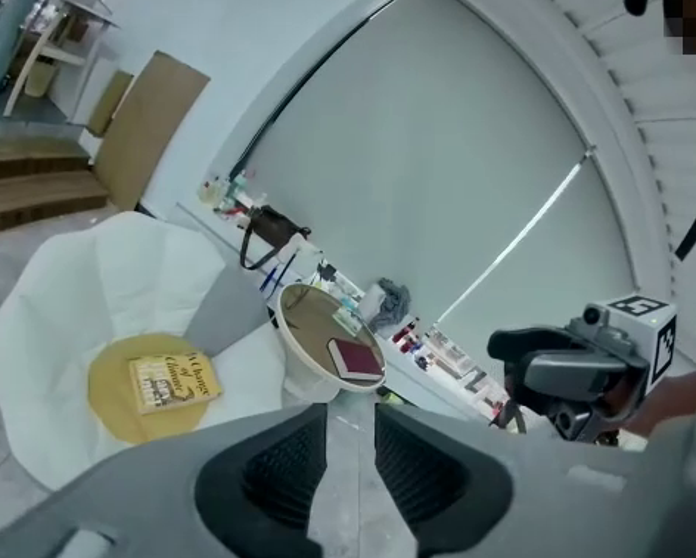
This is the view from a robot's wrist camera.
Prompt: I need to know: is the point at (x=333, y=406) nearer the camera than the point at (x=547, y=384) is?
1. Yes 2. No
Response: 2

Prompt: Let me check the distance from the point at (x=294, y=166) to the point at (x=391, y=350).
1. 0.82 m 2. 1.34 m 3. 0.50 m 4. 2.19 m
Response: 2

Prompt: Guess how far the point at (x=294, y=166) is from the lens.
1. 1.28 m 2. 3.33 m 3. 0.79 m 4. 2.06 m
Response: 1

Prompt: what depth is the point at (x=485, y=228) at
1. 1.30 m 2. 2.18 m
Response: 1

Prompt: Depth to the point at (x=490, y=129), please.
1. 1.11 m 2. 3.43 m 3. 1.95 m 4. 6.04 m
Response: 1

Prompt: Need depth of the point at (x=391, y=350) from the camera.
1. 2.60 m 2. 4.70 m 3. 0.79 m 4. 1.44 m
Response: 4

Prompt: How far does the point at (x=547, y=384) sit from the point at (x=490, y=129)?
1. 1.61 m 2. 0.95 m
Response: 1

